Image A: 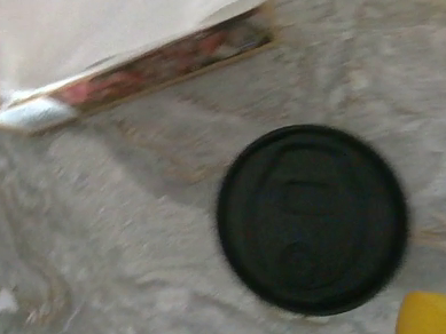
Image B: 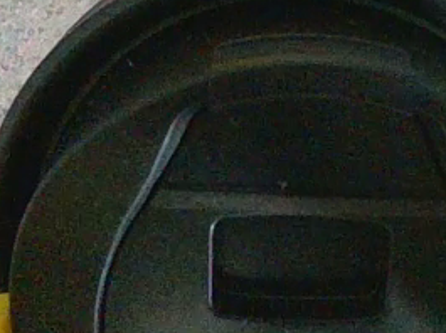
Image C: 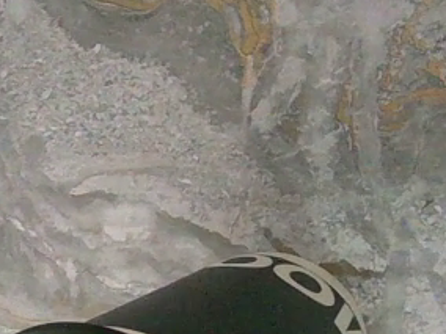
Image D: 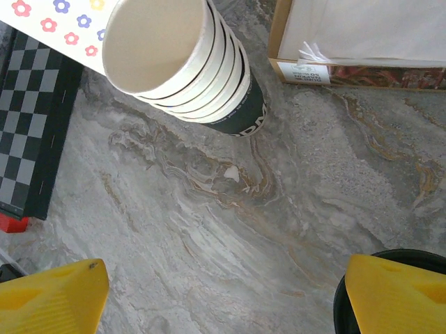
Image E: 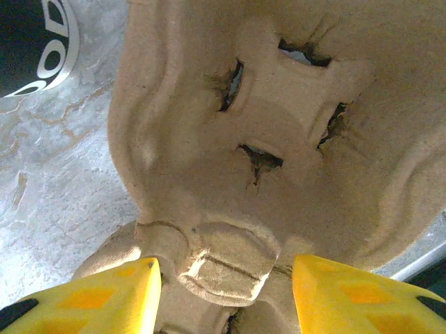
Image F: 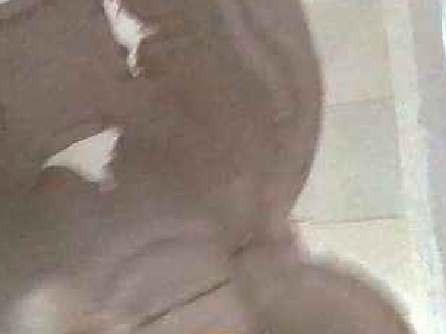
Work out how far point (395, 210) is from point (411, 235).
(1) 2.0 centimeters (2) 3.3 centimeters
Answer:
(1) 2.0 centimeters
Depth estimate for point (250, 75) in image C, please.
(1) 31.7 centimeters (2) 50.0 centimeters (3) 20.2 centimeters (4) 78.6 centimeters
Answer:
(3) 20.2 centimeters
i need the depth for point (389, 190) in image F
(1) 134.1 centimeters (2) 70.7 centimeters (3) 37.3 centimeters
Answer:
(3) 37.3 centimeters
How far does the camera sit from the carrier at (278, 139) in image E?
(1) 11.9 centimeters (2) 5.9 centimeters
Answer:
(1) 11.9 centimeters
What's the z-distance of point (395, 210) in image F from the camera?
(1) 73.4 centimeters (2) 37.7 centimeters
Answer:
(2) 37.7 centimeters
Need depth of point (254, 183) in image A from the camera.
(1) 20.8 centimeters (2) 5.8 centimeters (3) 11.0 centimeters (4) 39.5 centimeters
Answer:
(1) 20.8 centimeters
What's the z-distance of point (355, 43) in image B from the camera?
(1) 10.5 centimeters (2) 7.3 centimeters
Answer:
(2) 7.3 centimeters
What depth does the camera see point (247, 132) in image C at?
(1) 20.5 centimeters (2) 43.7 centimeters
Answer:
(1) 20.5 centimeters
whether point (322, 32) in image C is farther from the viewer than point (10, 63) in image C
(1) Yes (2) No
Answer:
(2) No
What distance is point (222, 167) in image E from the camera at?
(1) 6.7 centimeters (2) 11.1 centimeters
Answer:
(2) 11.1 centimeters
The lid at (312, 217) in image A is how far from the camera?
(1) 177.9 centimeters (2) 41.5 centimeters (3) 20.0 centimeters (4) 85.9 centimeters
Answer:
(3) 20.0 centimeters
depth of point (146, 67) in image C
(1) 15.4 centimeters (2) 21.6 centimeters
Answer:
(2) 21.6 centimeters
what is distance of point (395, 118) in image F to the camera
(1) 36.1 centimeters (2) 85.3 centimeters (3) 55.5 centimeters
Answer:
(1) 36.1 centimeters
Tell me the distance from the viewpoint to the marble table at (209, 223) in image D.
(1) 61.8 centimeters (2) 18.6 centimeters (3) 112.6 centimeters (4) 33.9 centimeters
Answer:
(4) 33.9 centimeters
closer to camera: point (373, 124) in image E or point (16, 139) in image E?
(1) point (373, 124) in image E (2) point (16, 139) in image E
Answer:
(1) point (373, 124) in image E
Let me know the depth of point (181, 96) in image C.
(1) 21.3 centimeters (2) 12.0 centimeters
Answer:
(1) 21.3 centimeters
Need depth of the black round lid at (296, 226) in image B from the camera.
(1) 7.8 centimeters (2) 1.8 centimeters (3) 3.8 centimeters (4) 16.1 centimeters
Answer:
(1) 7.8 centimeters
